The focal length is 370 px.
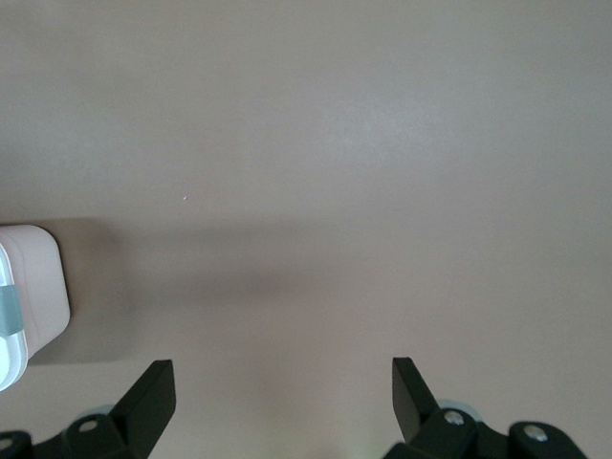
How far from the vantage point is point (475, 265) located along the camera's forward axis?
59.4cm

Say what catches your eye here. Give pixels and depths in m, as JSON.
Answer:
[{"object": "box", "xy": [32, 286], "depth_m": 0.521}]

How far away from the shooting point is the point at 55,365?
25.88 inches

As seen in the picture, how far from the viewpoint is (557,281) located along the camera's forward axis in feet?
1.94

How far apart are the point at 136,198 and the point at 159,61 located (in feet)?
0.71

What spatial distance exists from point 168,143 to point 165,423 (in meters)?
0.52

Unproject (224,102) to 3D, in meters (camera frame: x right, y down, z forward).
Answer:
(-0.129, -0.198, 0.568)

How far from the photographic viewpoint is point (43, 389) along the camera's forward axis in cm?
66.7

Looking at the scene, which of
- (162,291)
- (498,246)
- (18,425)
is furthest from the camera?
(18,425)

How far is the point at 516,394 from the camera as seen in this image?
62.8 centimetres

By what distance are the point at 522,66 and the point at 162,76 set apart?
21.33 inches

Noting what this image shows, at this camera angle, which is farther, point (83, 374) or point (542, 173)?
point (83, 374)

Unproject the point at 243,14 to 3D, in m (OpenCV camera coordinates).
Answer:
(-0.096, -0.321, 0.546)

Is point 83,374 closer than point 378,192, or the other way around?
point 378,192

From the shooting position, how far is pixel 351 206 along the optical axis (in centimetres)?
58.7

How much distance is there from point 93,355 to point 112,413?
0.65 m

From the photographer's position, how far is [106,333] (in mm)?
642

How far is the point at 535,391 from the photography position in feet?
2.05
